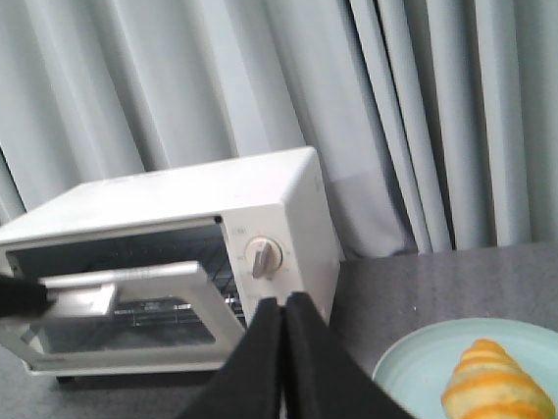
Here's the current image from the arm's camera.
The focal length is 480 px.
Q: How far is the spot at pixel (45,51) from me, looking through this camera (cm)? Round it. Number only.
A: 78
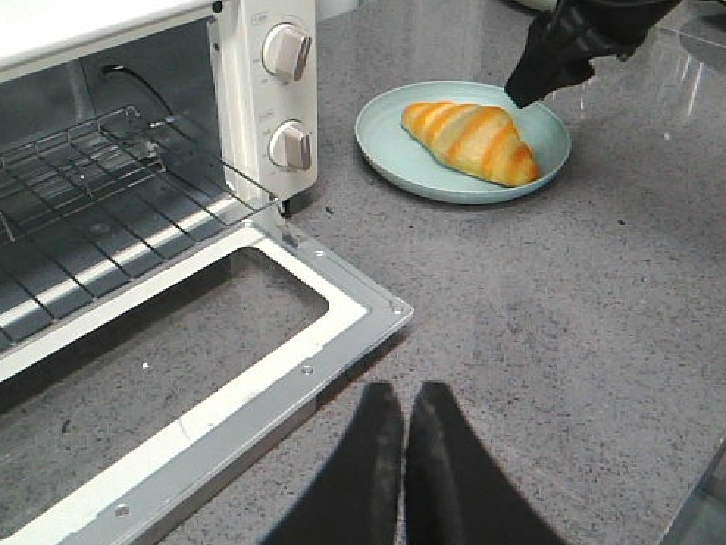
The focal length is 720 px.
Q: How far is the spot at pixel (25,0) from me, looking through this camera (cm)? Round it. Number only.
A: 39
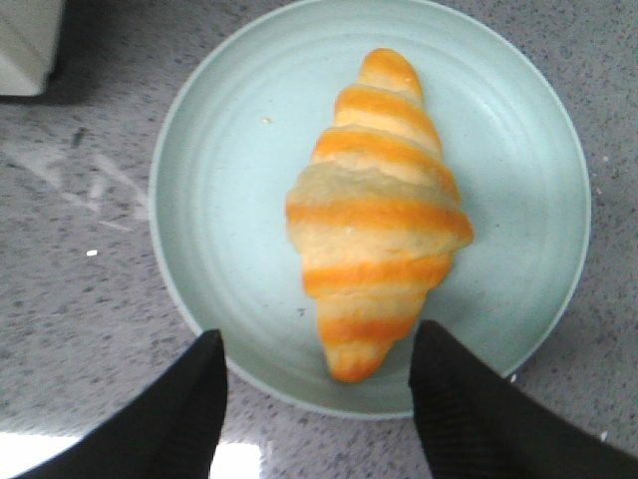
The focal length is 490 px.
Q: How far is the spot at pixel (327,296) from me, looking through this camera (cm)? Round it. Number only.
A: 21
